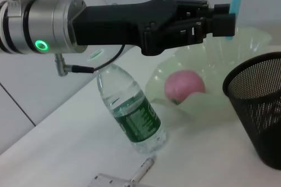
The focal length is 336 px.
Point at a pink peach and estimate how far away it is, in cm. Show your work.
Location: (184, 85)
Edges: (165, 92), (200, 77)
Apparent size = sqrt((200 - 165)^2 + (92 - 77)^2) = 38 px
True size: about 6.4 cm
Depth = focal length * true size / apparent size = 336 * 6.4 / 38 = 56.6 cm
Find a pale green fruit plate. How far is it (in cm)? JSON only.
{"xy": [230, 58], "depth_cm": 62.0}
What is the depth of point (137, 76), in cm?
83.1
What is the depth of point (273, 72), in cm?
38.4
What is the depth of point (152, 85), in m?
0.63
